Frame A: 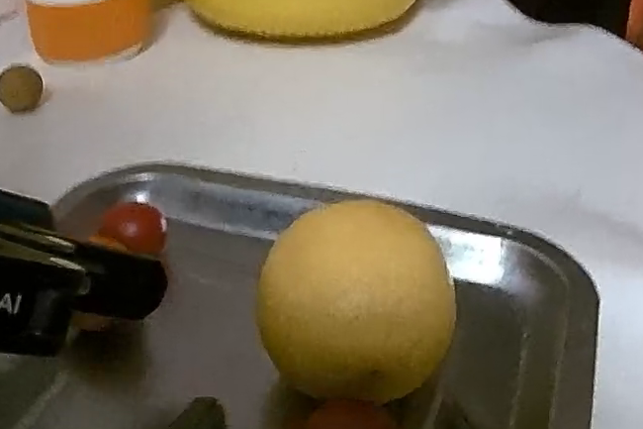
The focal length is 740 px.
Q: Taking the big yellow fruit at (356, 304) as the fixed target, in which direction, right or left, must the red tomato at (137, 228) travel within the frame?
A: right
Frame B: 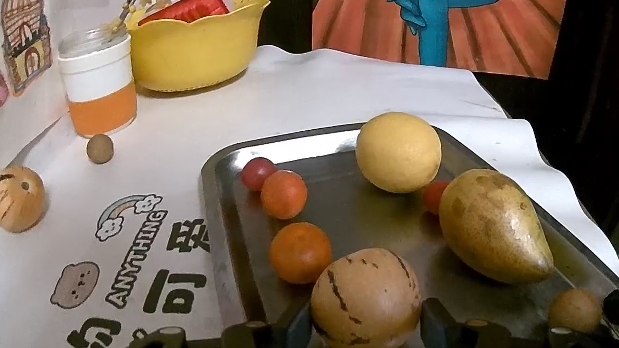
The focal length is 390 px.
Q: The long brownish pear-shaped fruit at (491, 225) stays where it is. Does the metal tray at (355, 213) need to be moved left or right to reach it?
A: right
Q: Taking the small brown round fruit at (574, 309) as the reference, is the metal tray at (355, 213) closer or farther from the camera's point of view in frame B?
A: farther
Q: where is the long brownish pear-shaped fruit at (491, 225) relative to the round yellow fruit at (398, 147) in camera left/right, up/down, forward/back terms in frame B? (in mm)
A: right 42 mm; down 48 mm; back 58 mm
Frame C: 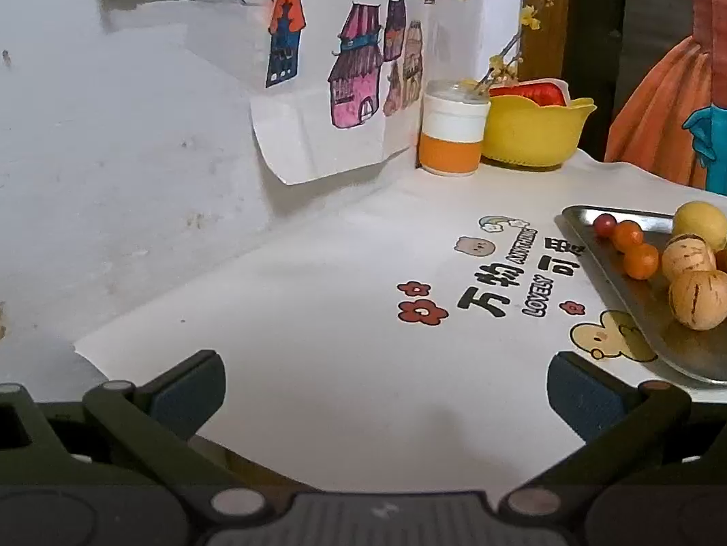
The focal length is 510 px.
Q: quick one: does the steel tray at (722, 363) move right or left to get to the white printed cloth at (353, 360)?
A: left
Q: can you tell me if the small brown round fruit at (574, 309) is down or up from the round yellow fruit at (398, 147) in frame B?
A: down
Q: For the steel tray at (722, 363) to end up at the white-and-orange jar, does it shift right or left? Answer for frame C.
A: left
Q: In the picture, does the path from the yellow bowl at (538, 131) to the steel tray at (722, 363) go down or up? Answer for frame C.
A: down
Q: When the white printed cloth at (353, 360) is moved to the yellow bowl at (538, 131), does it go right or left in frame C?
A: right
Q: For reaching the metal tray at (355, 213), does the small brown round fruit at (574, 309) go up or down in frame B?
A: up
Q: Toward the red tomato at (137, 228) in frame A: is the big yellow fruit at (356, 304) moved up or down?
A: up
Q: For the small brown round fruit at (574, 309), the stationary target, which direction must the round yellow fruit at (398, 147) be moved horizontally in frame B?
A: right
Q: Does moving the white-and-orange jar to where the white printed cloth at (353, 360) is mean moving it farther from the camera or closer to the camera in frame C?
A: closer
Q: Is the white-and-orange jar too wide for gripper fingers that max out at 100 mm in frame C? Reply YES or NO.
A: NO
